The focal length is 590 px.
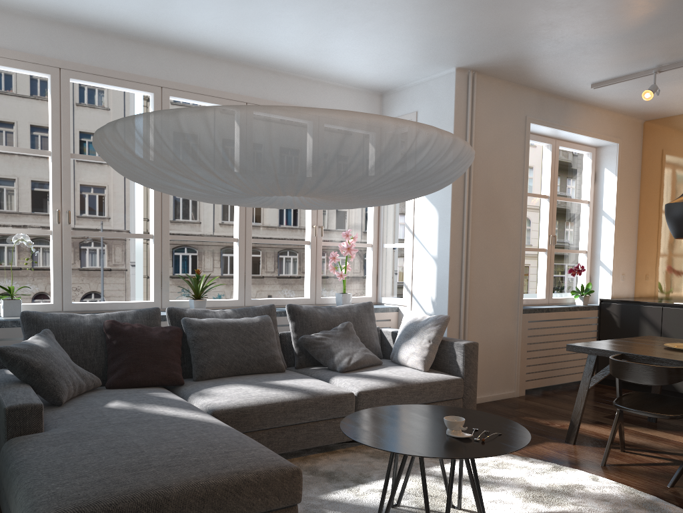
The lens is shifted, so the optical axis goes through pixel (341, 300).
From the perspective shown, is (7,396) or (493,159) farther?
(493,159)

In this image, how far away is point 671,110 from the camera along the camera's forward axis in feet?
19.4

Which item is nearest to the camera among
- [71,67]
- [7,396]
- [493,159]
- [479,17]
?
[7,396]

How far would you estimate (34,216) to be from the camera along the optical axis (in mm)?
53017

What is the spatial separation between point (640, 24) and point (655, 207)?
293 cm

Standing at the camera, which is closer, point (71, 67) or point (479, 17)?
point (479, 17)

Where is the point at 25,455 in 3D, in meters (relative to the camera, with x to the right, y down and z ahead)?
(-1.24, 0.61, 2.31)

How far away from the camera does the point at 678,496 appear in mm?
3146

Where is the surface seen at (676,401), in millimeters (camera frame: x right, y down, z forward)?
(2041, 609, 3592)

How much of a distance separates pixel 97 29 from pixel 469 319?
3.58m

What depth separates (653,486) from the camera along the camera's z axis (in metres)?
3.28

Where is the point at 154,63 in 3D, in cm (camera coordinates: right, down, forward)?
(-137, -175, 433)

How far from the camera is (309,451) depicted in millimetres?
3737

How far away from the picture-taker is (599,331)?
6.08 metres

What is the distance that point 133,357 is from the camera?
3543 millimetres

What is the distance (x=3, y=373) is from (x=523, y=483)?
294 cm

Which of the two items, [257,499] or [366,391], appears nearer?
[257,499]

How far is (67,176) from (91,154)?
55.3m

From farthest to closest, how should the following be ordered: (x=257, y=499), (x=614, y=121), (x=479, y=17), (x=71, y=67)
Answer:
(x=614, y=121) → (x=71, y=67) → (x=479, y=17) → (x=257, y=499)

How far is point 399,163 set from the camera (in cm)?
189

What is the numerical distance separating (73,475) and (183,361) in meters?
1.79

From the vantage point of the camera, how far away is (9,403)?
103 inches

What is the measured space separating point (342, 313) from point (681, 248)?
3.82 m
